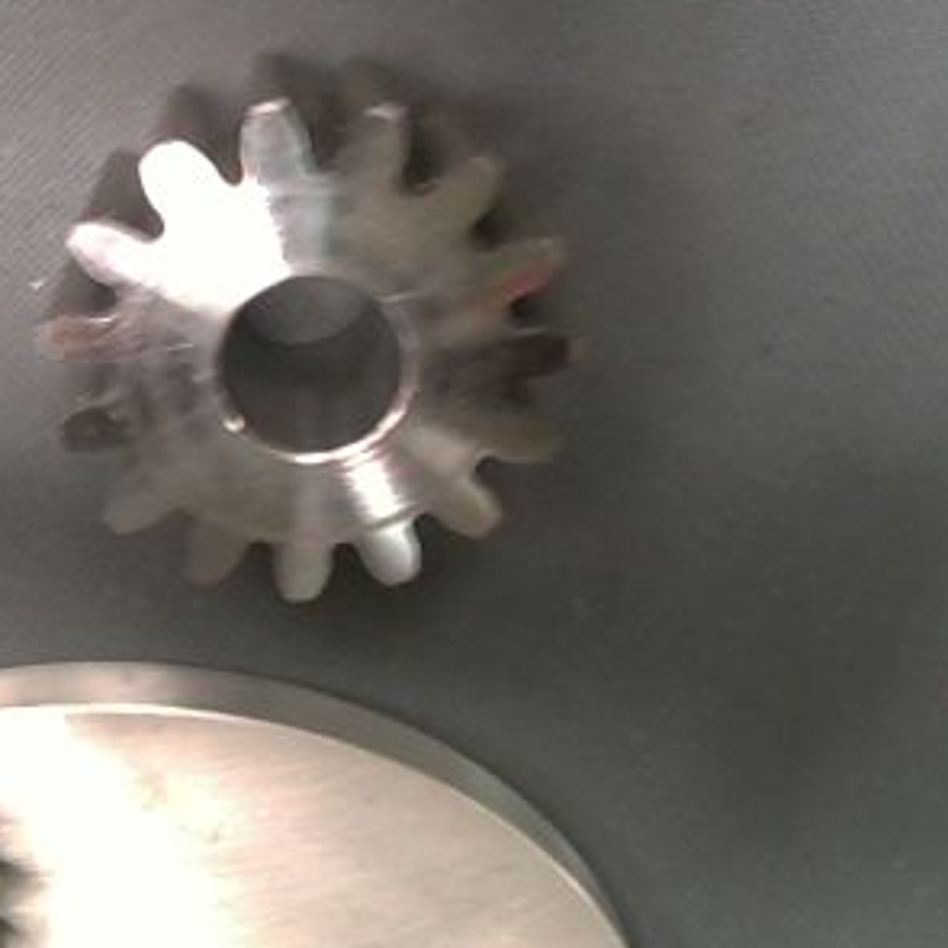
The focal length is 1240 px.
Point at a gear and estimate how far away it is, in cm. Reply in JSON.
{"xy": [310, 358], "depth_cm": 10.6}
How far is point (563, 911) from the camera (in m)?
0.137
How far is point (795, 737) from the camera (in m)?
0.137
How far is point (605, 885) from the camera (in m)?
0.142
